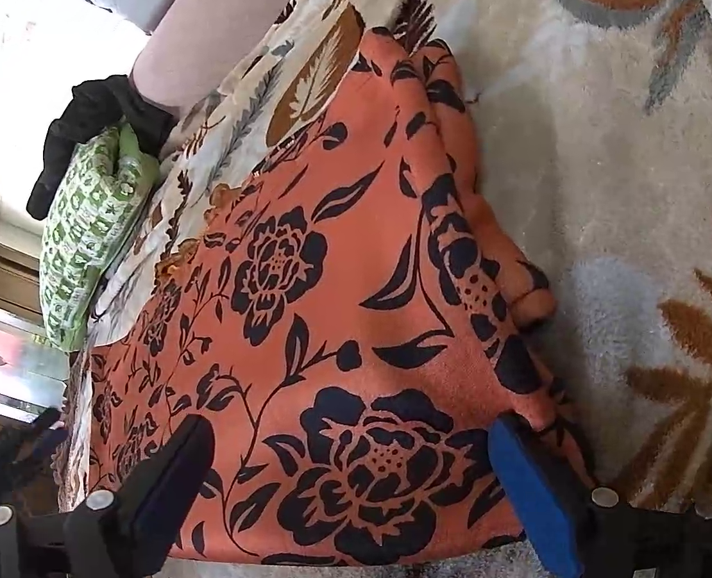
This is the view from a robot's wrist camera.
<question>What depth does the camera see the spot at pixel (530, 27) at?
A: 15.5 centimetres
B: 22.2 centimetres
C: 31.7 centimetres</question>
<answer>A</answer>
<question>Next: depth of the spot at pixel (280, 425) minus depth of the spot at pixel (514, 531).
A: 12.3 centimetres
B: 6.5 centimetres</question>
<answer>B</answer>
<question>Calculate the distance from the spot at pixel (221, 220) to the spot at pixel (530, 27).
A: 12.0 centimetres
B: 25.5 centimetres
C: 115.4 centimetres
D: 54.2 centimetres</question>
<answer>B</answer>
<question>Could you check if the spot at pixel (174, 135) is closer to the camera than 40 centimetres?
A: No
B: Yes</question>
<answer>A</answer>
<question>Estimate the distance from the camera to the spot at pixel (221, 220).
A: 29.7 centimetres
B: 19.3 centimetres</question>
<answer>A</answer>
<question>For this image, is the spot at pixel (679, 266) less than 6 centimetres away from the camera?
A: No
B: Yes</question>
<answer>A</answer>
